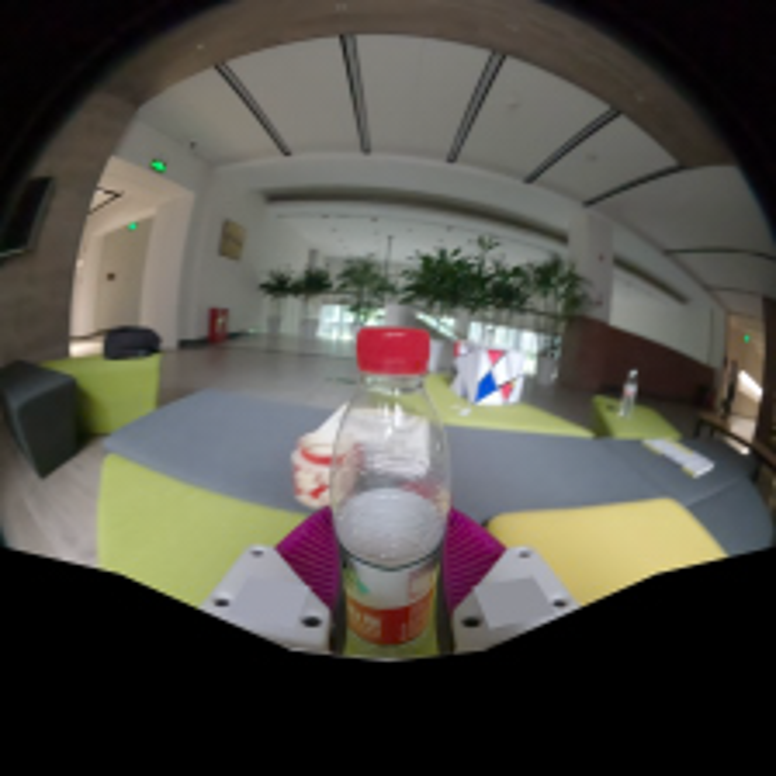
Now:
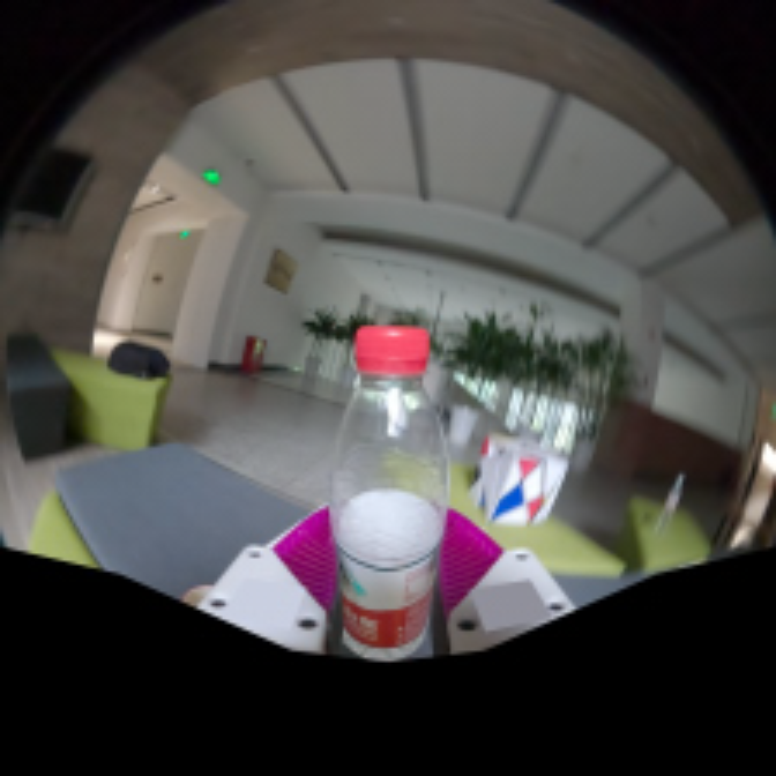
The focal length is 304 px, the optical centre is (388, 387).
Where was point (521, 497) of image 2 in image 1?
[494, 382]
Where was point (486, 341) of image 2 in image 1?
[439, 274]
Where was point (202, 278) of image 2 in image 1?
[159, 263]
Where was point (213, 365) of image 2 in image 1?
[182, 342]
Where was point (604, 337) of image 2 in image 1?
[554, 263]
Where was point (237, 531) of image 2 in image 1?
[298, 429]
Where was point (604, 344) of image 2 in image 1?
[554, 269]
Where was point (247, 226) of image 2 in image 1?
[196, 205]
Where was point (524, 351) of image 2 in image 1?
[477, 280]
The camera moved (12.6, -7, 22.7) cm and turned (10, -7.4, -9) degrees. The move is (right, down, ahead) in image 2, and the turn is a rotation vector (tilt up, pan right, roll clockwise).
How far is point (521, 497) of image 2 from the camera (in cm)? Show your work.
Match in image 1: (494, 382)
Lens distortion: too large to triangulate
Estimated depth ≈ 75.0 cm
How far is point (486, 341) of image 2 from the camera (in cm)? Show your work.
Match in image 1: (439, 274)
Lens distortion: small
Corrected for the turn = (439, 274) rotated by (-10, 7.4, 9) degrees = (490, 341)
Parallax in x = 490 - 486 = 4 px, too small to triangulate
Estimated depth ≈ 347.3 cm
